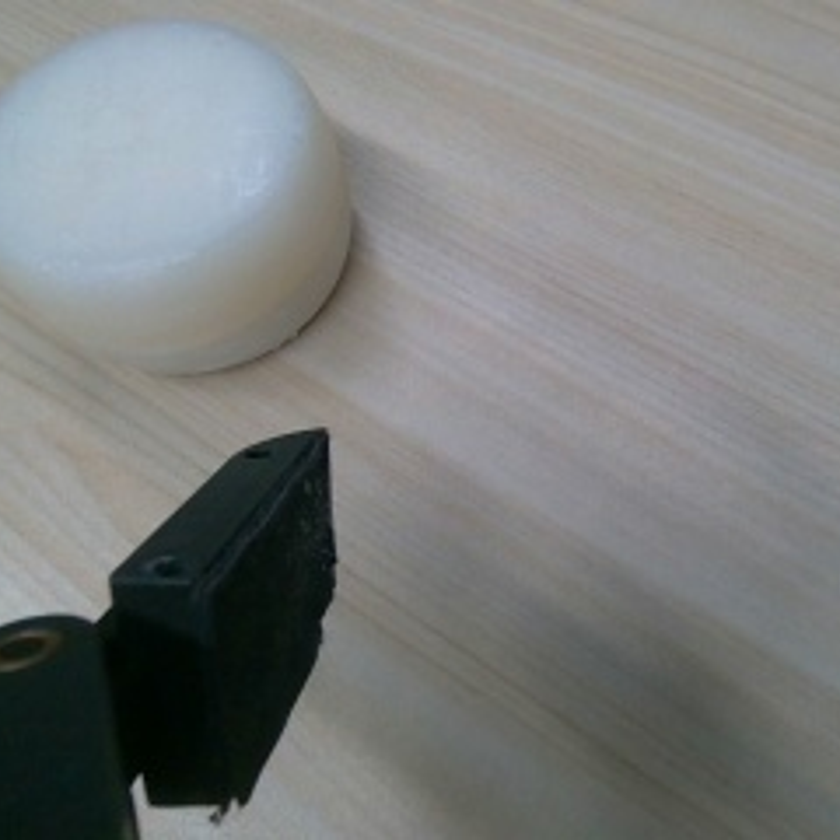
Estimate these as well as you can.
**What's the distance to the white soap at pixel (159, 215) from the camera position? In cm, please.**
Estimated at 12.9 centimetres.

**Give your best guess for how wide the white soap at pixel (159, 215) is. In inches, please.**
2.5 inches

